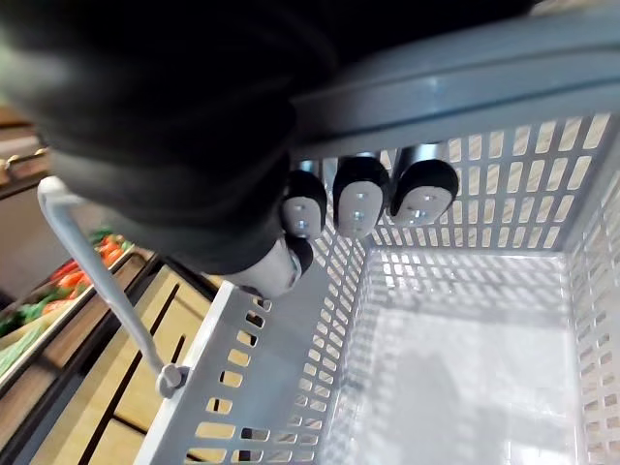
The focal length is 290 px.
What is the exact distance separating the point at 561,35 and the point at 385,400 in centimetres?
30.4

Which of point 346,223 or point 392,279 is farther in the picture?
point 392,279

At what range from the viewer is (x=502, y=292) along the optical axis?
29.0 centimetres

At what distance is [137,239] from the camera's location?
0.218 feet

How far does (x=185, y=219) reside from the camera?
2.27 inches

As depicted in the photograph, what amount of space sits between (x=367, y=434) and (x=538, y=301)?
0.667 feet

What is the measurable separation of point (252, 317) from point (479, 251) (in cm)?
25.0

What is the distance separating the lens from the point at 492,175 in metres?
0.227

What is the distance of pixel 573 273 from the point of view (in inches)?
10.25

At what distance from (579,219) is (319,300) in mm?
224

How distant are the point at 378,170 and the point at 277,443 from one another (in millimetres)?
236

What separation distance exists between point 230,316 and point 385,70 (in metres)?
0.158

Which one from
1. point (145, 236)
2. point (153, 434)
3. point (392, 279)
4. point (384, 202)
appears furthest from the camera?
point (392, 279)

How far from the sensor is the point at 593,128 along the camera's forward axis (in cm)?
18.1

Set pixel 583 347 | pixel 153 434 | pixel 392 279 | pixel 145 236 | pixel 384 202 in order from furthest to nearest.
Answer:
pixel 392 279
pixel 583 347
pixel 153 434
pixel 384 202
pixel 145 236

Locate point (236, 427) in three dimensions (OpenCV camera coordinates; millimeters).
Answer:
(-41, 114, 182)

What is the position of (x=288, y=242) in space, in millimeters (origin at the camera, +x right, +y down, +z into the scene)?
(-5, -1, 104)

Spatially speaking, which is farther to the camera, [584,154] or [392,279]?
[392,279]

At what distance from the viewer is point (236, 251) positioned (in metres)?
0.072

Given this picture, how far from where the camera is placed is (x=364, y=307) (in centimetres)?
33.7

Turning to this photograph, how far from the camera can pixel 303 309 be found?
26.1 centimetres

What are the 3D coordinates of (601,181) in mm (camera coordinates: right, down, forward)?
(205, -43, 197)

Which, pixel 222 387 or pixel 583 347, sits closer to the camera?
pixel 222 387
